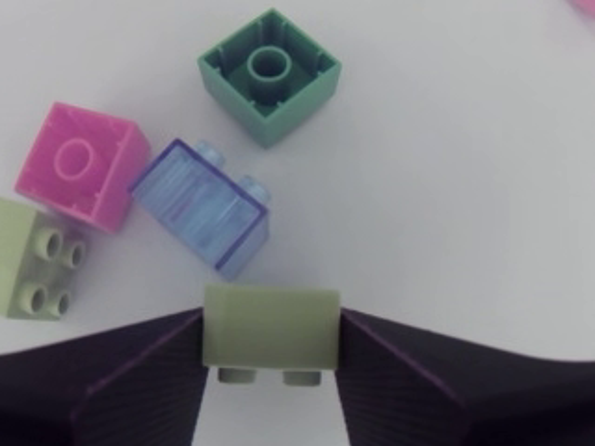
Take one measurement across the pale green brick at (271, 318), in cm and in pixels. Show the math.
True size ≈ 1.8 cm
Edge pixels: (270, 368), (273, 286)
Apparent size = sqrt((273 - 270)^2 + (368 - 286)^2) = 82 px
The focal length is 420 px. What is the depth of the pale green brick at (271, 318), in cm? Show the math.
Depth = focal length * true size / apparent size = 420 * 1.8 / 82 = 9.2 cm
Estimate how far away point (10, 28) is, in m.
0.15
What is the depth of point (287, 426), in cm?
11.5
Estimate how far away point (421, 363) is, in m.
0.06
